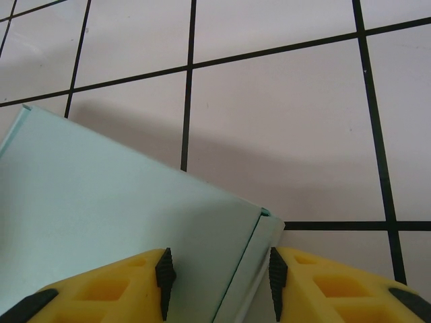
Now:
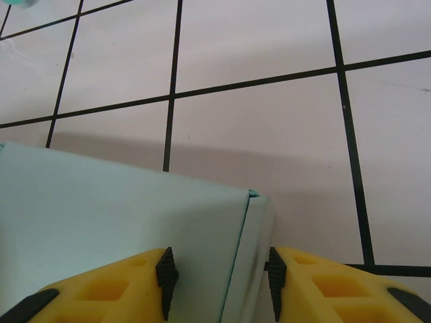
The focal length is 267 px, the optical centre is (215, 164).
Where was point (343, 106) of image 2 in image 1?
[364, 71]
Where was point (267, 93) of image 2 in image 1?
[287, 61]
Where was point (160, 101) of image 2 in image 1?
[178, 72]
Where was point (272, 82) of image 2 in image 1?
[291, 50]
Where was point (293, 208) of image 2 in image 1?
[315, 171]
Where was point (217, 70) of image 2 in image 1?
[235, 40]
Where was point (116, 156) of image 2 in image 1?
[135, 127]
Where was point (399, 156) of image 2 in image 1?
[421, 118]
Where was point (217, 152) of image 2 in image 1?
[237, 119]
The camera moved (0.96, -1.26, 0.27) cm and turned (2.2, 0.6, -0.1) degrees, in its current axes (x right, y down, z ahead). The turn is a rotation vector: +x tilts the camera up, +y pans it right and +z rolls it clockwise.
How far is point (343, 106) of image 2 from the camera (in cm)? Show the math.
Same point in image 1: (364, 71)
Lens distortion: small
With the camera's turn undone = (364, 71) rotated by (-2.2, -0.6, 0.1) degrees = (359, 83)
Disparity in y = 83 - 106 = -23 px
Pixels from centre = 83 - 164 = -81 px
Depth = (focal length * move down - pixels from centre * move ahead) / disparity = (267 * (-1.26) - (-81) * 0.27) / (-23) = (-336.42 - (-21.87)) / (-23) = -314.55 / (-23) = 13.7 cm
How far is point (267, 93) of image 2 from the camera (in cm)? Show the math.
Same point in image 1: (287, 61)
Lens distortion: small
With the camera's turn undone = (287, 61) rotated by (-2.2, -0.6, 0.1) degrees = (283, 73)
Disparity in y = 73 - 93 = -20 px
Pixels from centre = 73 - 164 = -91 px
Depth = (focal length * move down - pixels from centre * move ahead) / disparity = (267 * (-1.26) - (-91) * 0.27) / (-20) = (-336.42 - (-24.57)) / (-20) = -311.85 / (-20) = 15.6 cm
